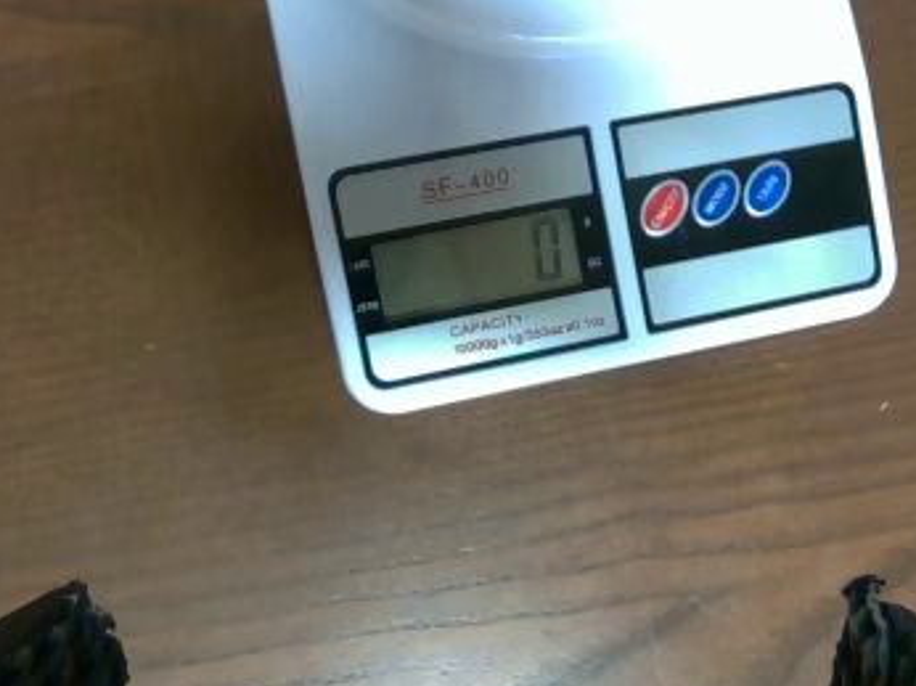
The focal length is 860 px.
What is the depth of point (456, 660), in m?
0.227
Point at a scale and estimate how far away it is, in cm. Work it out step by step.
Pixel: (578, 104)
Edge pixels: (298, 146), (857, 38)
Apparent size = sqrt((857 - 298)**2 + (146 - 38)**2) = 569 px
True size ~ 15.0 cm
Depth = focal length * true size / apparent size = 860 * 15.0 / 569 = 22.7 cm
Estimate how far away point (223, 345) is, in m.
0.227
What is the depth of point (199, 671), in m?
0.219
